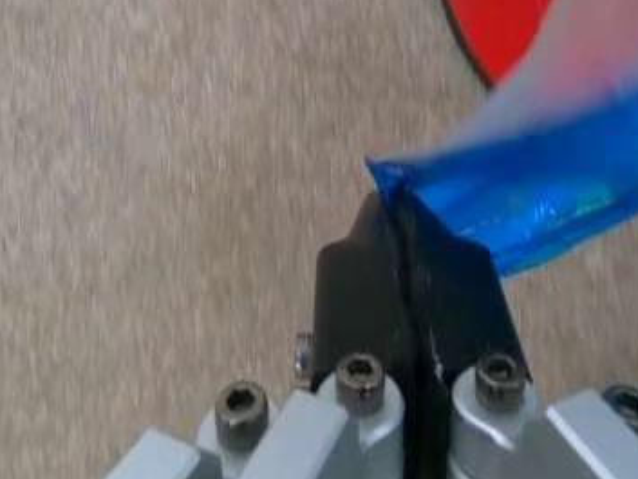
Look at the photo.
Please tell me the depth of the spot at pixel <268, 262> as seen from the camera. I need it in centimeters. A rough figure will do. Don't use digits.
Thirty-two centimetres.
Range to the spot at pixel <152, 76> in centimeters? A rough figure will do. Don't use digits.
Thirty-four centimetres.
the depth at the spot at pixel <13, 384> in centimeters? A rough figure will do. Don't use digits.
Thirty-two centimetres.
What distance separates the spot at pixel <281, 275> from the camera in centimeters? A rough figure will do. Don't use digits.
Thirty-two centimetres.
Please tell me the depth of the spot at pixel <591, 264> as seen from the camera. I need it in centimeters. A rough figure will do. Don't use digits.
Thirty-three centimetres.
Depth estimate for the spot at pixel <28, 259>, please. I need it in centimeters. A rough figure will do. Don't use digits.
Thirty-two centimetres.
